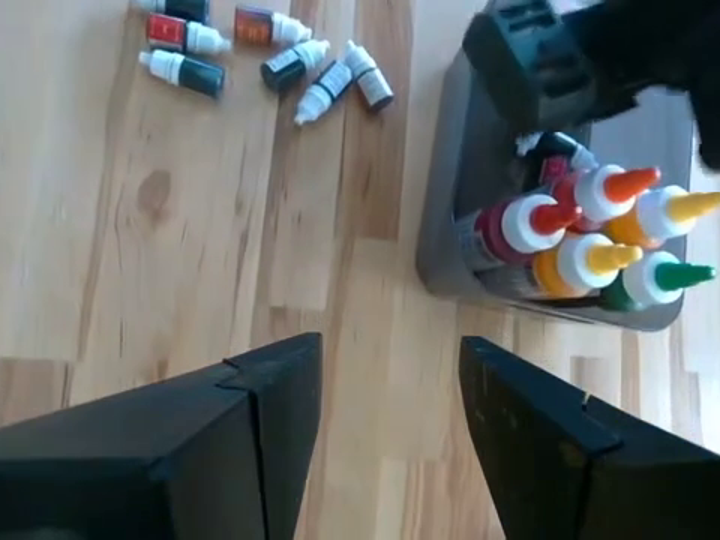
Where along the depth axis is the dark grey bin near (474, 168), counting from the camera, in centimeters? 33.9 centimeters
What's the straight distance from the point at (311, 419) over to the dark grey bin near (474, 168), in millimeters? 281 millimeters
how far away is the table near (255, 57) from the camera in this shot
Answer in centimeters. 31.1 centimeters
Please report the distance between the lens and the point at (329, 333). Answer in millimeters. 301 millimeters
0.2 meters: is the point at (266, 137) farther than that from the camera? yes
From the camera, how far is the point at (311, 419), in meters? 0.091 meters
